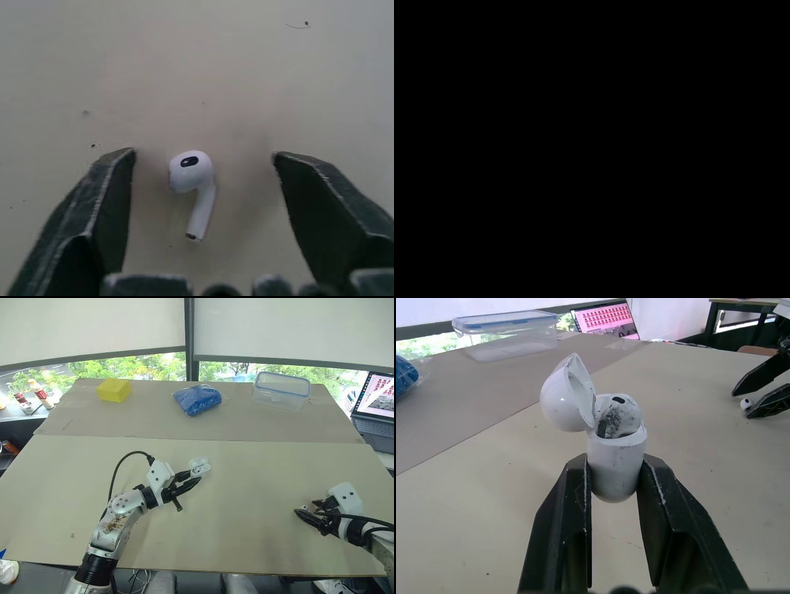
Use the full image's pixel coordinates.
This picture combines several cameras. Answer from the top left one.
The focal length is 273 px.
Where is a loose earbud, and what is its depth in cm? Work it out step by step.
Pixel: (192, 177)
Edges: (190, 151), (196, 240)
Size in the image = √((196 - 190)² + (240 - 151)²) = 89 px
Actual size ≈ 3.4 cm
Distance from the camera = focal length · actual size / size in the image = 273 · 3.4 / 89 = 10.4 cm
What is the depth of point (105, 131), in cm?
10.6
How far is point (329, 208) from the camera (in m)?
0.070
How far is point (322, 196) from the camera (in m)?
0.072
